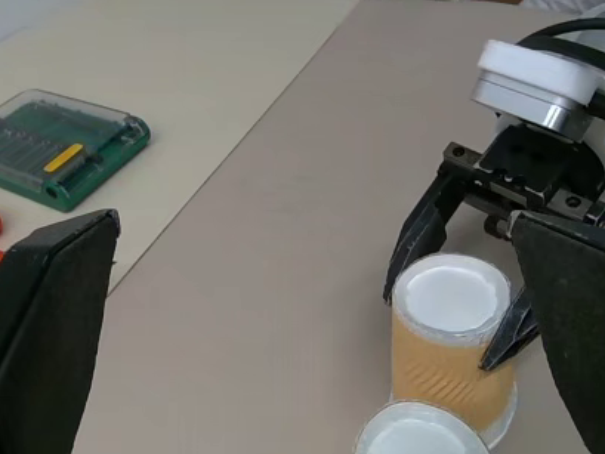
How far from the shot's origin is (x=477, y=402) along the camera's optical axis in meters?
0.267

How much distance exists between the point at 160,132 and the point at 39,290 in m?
0.477

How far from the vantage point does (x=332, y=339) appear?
1.122 ft

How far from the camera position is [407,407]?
8.33 inches

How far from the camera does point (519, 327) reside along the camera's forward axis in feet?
0.797

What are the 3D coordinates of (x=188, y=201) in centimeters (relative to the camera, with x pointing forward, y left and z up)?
(44.7, 8.8, 2.0)

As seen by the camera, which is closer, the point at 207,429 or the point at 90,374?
the point at 90,374

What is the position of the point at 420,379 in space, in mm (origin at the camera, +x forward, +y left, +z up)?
(270, -53, -68)

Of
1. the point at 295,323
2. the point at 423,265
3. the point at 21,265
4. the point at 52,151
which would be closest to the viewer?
the point at 21,265

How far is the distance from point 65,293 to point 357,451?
16.0 centimetres

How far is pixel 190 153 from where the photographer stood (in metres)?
0.497

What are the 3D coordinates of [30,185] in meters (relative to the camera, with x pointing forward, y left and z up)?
(0.458, 0.221, 0.034)

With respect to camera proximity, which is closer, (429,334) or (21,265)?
(21,265)

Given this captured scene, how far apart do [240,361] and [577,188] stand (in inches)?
7.79

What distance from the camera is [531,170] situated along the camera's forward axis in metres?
0.266

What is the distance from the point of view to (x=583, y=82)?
0.239 m

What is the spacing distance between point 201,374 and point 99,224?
258mm

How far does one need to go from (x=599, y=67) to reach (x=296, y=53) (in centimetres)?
42.1

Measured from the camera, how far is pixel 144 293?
0.381 metres

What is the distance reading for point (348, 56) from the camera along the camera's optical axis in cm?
61.2

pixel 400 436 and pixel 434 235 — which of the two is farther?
pixel 434 235

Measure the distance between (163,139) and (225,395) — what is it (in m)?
0.272

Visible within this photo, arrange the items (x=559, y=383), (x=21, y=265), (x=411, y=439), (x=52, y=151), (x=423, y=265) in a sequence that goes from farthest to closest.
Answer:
1. (x=52, y=151)
2. (x=423, y=265)
3. (x=411, y=439)
4. (x=559, y=383)
5. (x=21, y=265)
